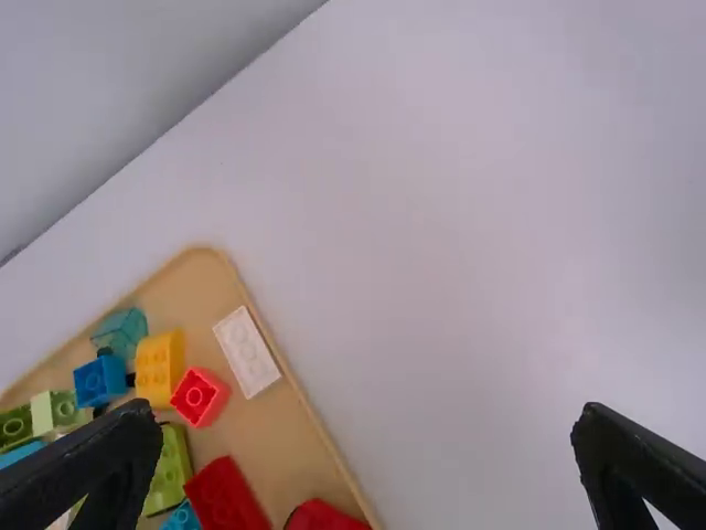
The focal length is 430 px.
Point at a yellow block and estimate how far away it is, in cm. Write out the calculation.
Location: (160, 367)
Opposite edges: (160, 335), (160, 407)
Size in the image = 407 - 335 = 72 px
Physical size ≈ 5.6 cm
Depth = focal length * physical size / size in the image = 430 * 5.6 / 72 = 33.4 cm
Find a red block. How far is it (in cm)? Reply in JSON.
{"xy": [224, 502], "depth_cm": 29.4}
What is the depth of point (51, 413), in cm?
34.0
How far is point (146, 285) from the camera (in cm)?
37.3
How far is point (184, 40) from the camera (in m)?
0.38
